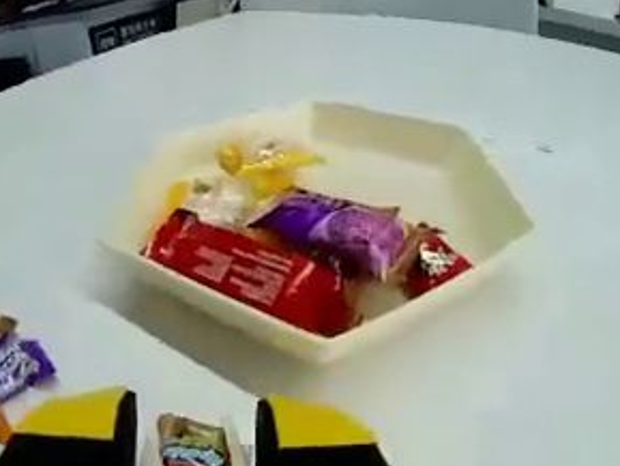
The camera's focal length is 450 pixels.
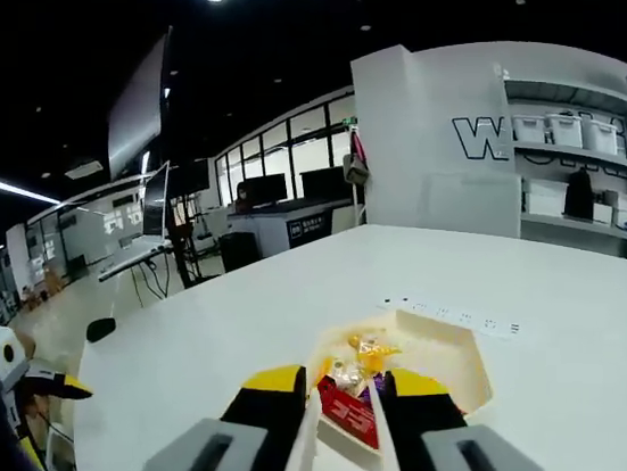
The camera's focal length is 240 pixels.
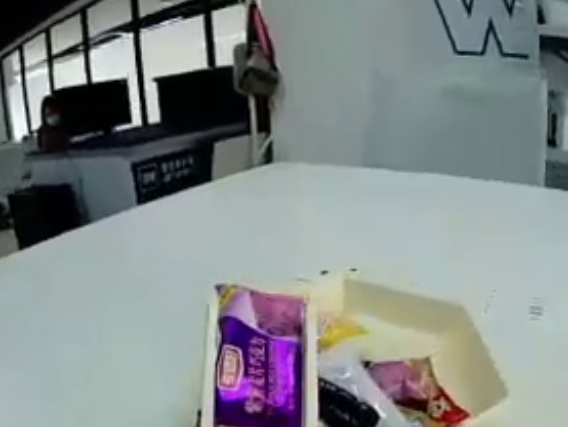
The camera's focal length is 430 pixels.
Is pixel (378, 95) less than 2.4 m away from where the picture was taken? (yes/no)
Yes.
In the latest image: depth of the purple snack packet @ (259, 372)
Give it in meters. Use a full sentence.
The estimated depth of the purple snack packet @ (259, 372) from the camera is 0.131 m.
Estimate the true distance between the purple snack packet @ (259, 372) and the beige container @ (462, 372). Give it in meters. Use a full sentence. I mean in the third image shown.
Taking depth into account, the purple snack packet @ (259, 372) and the beige container @ (462, 372) are 0.203 m apart.
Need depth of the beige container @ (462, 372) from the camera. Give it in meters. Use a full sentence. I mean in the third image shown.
As far as I can tell, the beige container @ (462, 372) is 0.271 m from the camera.
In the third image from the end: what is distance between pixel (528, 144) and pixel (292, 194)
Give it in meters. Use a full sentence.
Measured point to point, pixel (528, 144) and pixel (292, 194) are 0.235 m apart.
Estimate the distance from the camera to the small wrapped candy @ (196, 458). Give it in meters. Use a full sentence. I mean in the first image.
The small wrapped candy @ (196, 458) appears at a camera distance of 0.096 m.
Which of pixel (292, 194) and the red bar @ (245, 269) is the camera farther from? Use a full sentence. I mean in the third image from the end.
In terms of distance to the camera, between pixel (292, 194) and the red bar @ (245, 269) the larger belongs to pixel (292, 194).
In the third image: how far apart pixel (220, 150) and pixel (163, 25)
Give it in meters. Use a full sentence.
Pixel (220, 150) and pixel (163, 25) sit about 2.034 m from each other.
